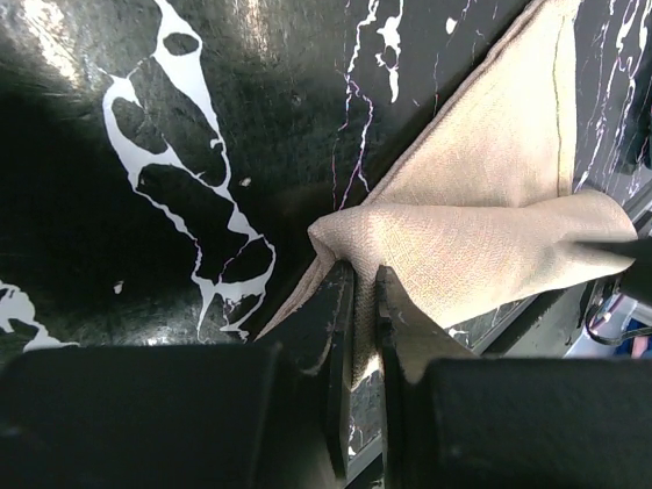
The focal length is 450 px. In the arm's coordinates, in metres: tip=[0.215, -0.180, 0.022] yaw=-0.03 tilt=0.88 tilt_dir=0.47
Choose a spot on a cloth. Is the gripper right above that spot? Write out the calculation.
Cloth: at (471, 215)
Going straight down, the gripper lands at: (336, 255)
Gap right in the image ≈ 0.056 m
Gap up in the image ≈ 0.002 m
Image right, in the arm's axes = (cos(yaw), sin(yaw)) = (cos(-0.03), sin(-0.03)) = (1.000, -0.030)
Image up, in the arm's axes = (-sin(yaw), cos(yaw)) = (0.030, 1.000)
Move = gap right × image right + gap up × image up = 0.056 × (1.000, -0.030) + 0.002 × (0.030, 1.000) = (0.056, 0.000) m
New position = tip + move = (0.215, -0.180) + (0.056, 0.000) = (0.271, -0.180) m
Distance to move = √(0.056² + 0.000²) = 0.056 m
Lined up (within 0.02 m)? 0.056 ≥ 0.02, so no
